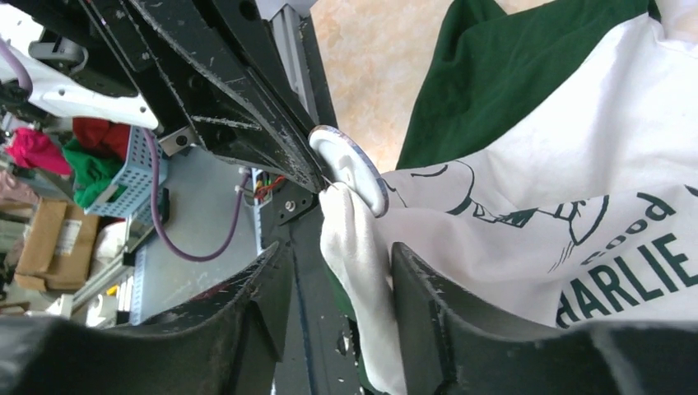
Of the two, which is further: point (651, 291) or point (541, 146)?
point (541, 146)

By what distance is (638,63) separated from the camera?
241mm

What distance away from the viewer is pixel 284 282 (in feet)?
0.417

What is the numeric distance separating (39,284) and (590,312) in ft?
4.925

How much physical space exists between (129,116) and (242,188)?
0.181 meters

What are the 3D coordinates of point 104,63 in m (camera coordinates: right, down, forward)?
(-0.170, -0.095, 0.245)

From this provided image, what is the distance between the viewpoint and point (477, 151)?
1.000ft

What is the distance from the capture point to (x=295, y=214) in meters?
0.443

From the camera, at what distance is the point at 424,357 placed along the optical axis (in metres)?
0.085

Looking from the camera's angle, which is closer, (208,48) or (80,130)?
(208,48)

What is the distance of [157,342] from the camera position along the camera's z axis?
4.3 cm

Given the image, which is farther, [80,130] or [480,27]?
[80,130]

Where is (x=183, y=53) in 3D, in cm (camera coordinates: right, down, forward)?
(-6.6, -5.8, 14.1)

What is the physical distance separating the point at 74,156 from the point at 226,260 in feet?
1.340

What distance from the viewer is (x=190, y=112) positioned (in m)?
0.175

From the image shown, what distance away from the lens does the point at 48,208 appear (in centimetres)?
121.6

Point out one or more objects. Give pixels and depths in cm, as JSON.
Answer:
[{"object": "brooch", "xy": [352, 167], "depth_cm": 13.0}]

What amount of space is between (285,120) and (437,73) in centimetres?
23.0
